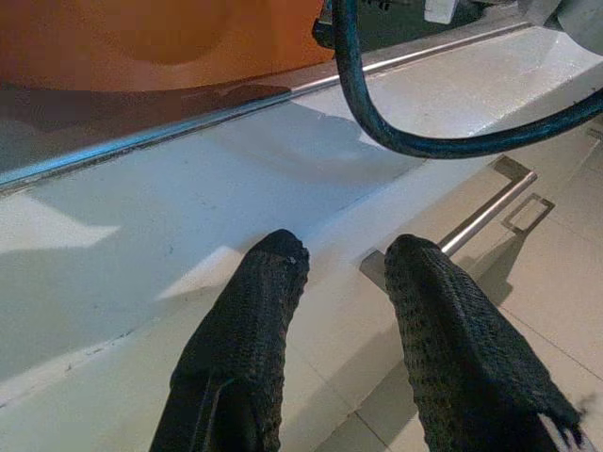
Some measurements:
Tell me the distance from the viewpoint to the point at (48, 266). No need to be exact.
4 inches

how far the point at (324, 121) from the point at (48, 266)
No need to be exact.
5 inches

Which one is closer up, the point at (290, 311) or the point at (286, 97)?
the point at (290, 311)

Please tell me the depth of the point at (441, 123) as seen from the camera. No need to be exact.
7 inches

Which is further into the scene, the point at (324, 121) or the point at (6, 210)?
the point at (324, 121)

At what distance from the camera does the point at (148, 309) appear? No need to be exact.
4 inches

